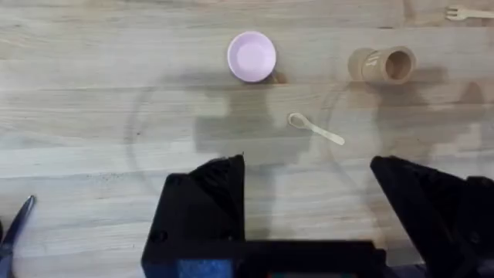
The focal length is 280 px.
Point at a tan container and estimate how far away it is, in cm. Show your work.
Position in the image: (383, 66)
Edge pixels: (382, 49), (382, 83)
Size in the image = 83 - 49 = 34 px
Actual size ≈ 5.2 cm
Distance from the camera = focal length · actual size / size in the image = 280 · 5.2 / 34 = 42.8 cm
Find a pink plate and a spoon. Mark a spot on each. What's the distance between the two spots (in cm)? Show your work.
Pink plate: pixel (251, 54), depth ≈ 45.5 cm
Spoon: pixel (302, 123), depth ≈ 48.7 cm
Offset across the image ≈ 14.3 cm
Depth offset = 48.7 - 45.5 = 3.2 cm
Distance = √(offset across the image² + depth offset²) = √(14.3² + 3.2²) = 14.7 cm
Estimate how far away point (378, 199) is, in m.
0.53
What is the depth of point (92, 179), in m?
0.46
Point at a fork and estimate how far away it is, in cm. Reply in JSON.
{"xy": [458, 12], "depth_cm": 48.6}
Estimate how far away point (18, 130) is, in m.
0.43
